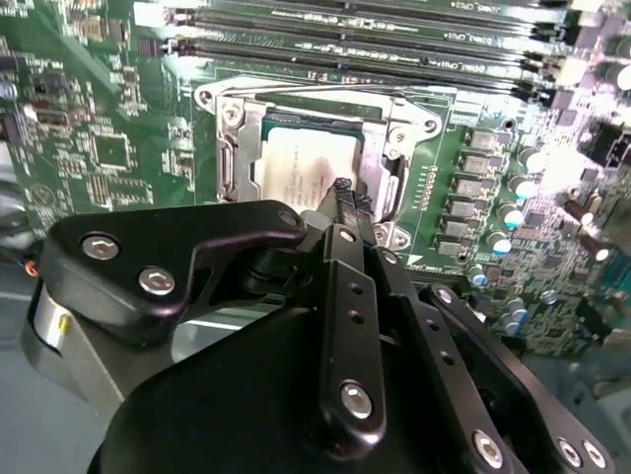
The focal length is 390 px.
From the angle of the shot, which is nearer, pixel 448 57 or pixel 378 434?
pixel 378 434

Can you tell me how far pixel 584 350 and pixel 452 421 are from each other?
0.643ft

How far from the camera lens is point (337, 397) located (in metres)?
0.061

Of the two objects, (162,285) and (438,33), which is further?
(438,33)

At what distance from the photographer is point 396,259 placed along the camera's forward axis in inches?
4.87

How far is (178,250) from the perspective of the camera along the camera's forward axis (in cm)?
8.0

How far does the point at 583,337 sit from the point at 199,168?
0.716ft

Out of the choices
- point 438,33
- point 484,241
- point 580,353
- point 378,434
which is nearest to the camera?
point 378,434

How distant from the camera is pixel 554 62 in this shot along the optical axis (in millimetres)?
135

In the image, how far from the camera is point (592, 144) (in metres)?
0.161

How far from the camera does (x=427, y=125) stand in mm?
162

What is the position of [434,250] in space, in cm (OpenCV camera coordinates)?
(5.9, 0.7, 19.2)

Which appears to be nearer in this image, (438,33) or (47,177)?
(438,33)

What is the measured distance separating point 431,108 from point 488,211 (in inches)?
2.20

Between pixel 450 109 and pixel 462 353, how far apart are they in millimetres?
99

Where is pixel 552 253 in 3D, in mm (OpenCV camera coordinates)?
(115, 9, 187)

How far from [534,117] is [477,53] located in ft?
0.120

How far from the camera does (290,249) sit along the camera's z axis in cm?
11.0

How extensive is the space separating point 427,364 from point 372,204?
0.094 meters

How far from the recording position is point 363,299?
89 millimetres

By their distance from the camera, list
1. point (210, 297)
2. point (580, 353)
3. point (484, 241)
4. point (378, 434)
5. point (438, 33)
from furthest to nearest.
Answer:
1. point (580, 353)
2. point (484, 241)
3. point (438, 33)
4. point (210, 297)
5. point (378, 434)

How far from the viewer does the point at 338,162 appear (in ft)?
0.538

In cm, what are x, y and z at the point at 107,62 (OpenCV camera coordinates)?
(-8.5, -7.1, 15.9)
